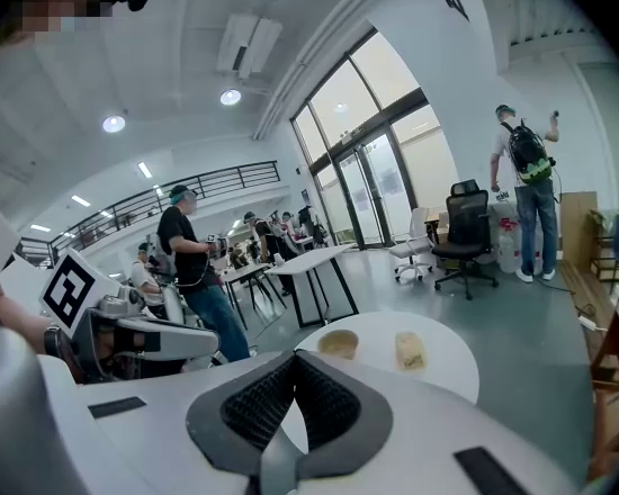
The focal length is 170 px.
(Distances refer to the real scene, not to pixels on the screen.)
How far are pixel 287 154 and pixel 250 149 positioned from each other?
119.7 centimetres

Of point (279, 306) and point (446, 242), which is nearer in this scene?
point (446, 242)

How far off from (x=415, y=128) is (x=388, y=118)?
543mm

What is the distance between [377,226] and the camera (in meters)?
3.71

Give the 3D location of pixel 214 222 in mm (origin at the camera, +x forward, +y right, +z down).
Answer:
(4436, -2706, -767)

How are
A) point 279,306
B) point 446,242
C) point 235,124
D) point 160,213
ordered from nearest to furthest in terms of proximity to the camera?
point 446,242 < point 279,306 < point 160,213 < point 235,124

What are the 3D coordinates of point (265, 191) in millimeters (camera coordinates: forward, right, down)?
(4743, -1272, -1635)

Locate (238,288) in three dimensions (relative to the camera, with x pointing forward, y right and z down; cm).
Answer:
(441.5, -200.6, 113.8)

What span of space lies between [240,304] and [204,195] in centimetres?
295.8

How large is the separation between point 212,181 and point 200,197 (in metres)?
0.55

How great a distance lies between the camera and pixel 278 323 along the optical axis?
2.02 meters

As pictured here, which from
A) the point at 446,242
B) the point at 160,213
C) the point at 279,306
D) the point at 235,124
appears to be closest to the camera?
the point at 446,242

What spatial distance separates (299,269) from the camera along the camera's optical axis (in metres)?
1.22

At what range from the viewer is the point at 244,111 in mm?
4422

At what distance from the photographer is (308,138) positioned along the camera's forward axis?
14.475 ft

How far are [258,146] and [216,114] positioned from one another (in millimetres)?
1624

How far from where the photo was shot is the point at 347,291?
1.59m

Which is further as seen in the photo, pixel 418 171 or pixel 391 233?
pixel 391 233

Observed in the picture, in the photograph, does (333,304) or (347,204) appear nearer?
(333,304)

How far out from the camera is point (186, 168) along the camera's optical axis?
3.66 meters

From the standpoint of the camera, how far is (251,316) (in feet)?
8.00

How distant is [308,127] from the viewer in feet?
14.00

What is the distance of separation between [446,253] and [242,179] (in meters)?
4.83
